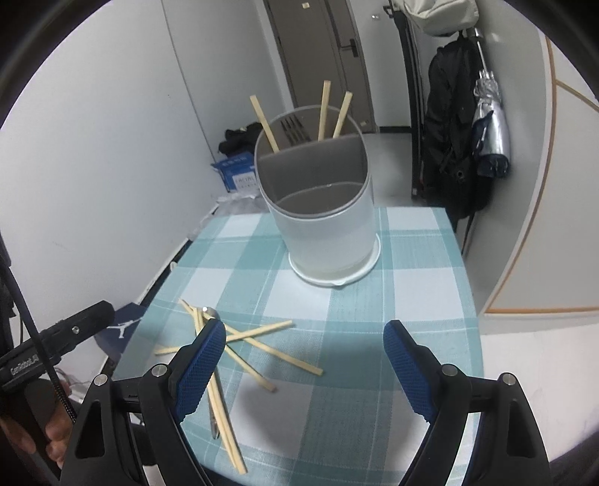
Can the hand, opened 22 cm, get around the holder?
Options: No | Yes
Yes
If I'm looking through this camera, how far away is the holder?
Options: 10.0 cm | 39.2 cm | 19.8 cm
19.8 cm
